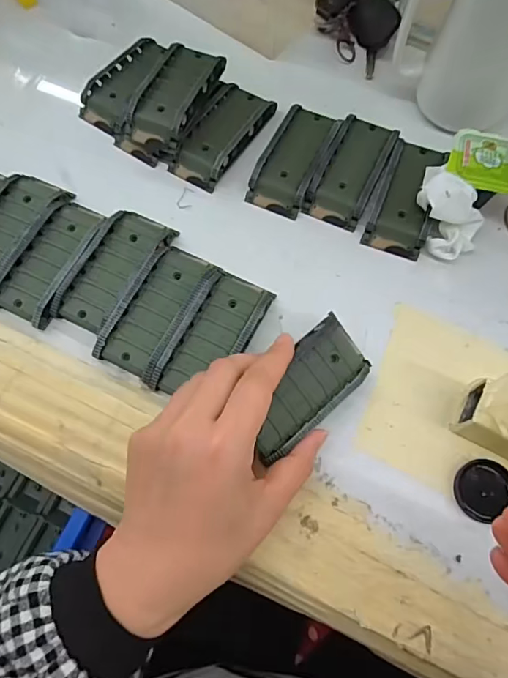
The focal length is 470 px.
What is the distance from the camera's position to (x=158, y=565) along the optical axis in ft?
0.719

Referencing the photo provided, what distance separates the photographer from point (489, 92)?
1.142ft

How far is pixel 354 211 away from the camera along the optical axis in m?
0.345

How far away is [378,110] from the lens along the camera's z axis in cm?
39.3

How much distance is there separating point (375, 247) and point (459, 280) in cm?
6.4

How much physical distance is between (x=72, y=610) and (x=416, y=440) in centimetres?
21.4

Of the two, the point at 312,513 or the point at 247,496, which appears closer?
the point at 247,496

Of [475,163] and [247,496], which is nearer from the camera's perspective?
[247,496]

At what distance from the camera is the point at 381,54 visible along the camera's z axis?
41.3 centimetres

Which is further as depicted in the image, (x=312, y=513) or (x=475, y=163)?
(x=475, y=163)

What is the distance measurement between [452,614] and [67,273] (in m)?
0.315

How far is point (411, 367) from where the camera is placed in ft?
1.024

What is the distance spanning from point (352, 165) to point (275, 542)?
27.2 centimetres

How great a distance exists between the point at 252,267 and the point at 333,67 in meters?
0.215

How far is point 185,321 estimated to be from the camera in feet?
0.996

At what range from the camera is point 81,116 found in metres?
0.391

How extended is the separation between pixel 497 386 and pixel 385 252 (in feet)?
0.417

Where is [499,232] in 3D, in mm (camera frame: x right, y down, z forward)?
(184, -80, 350)

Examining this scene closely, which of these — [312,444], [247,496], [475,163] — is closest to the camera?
[247,496]

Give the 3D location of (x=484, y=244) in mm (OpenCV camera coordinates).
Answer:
(170, -70, 344)

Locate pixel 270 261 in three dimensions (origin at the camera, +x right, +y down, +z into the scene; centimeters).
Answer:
(1.2, -5.7, 34.2)

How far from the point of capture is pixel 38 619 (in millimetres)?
223

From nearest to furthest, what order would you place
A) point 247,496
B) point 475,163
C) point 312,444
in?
point 247,496, point 312,444, point 475,163
